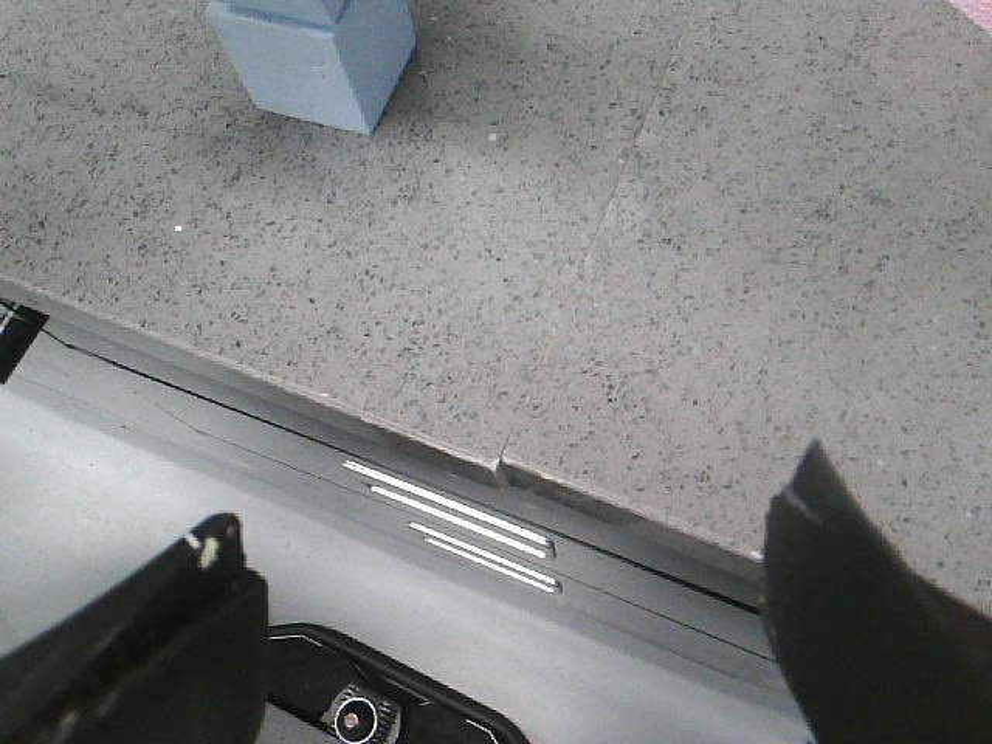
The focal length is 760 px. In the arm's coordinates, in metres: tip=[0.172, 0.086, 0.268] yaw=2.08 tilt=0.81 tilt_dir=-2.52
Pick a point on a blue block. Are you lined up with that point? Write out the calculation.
Blue block: pixel (332, 73)
Going straight down, the gripper lands at: (564, 651)
Gap right in the image: about -0.082 m
Gap up in the image: about 0.224 m
Image right, in the arm's axes = (cos(yaw), sin(yaw)) = (cos(2.08), sin(2.08)) = (-0.487, 0.873)
Image up, in the arm's axes = (-sin(yaw), cos(yaw)) = (-0.873, -0.487)
Move = gap right * image right + gap up * image up = -0.082 * (-0.487, 0.873) + 0.224 * (-0.873, -0.487) = (-0.156, -0.181) m
Target = tip + move = (0.172, 0.086) + (-0.156, -0.181) = (0.016, -0.095) m
Length of the move = sqrt((-0.156)^2 + (-0.181)^2) = 0.239 m
Lined up (within 0.02 m)? 0.239 >= 0.02, so no
